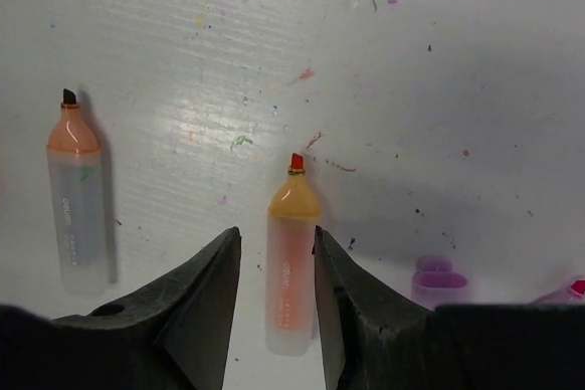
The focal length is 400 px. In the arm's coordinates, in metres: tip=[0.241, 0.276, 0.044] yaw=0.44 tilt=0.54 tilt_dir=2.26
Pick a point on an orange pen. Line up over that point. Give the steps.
Orange pen: pixel (72, 145)
Going straight down, the gripper lands at: (287, 211)
Offset right in the picture ≈ -0.093 m
Offset up in the picture ≈ 0.030 m
Picture right, in the arm's axes = (cos(yaw), sin(yaw)) = (cos(0.44), sin(0.44)) = (0.905, 0.426)
Picture up, in the arm's axes = (-sin(yaw), cos(yaw)) = (-0.426, 0.905)
Move = offset right · picture right + offset up · picture up = -0.093 · (0.905, 0.426) + 0.030 · (-0.426, 0.905) = (-0.097, -0.012) m
Goal = tip + move = (0.241, 0.276) + (-0.097, -0.012) = (0.144, 0.264) m
Distance to move = √((-0.097)² + (-0.012)²) = 0.098 m
Lined up before moving (within 0.02 m)? 0.098 ≥ 0.02, so no
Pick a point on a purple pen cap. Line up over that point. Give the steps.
Purple pen cap: pixel (436, 285)
Going straight down, the gripper lands at: (287, 211)
Offset right in the picture ≈ 0.066 m
Offset up in the picture ≈ -0.030 m
Picture right, in the arm's axes = (cos(yaw), sin(yaw)) = (cos(0.44), sin(0.44)) = (0.905, 0.426)
Picture up, in the arm's axes = (-sin(yaw), cos(yaw)) = (-0.426, 0.905)
Move = offset right · picture right + offset up · picture up = 0.066 · (0.905, 0.426) + (-0.030) · (-0.426, 0.905) = (0.073, 0.001) m
Goal = tip + move = (0.241, 0.276) + (0.073, 0.001) = (0.314, 0.277) m
Distance to move = √(0.073² + 0.001²) = 0.073 m
Lined up before moving (within 0.02 m)? 0.073 ≥ 0.02, so no
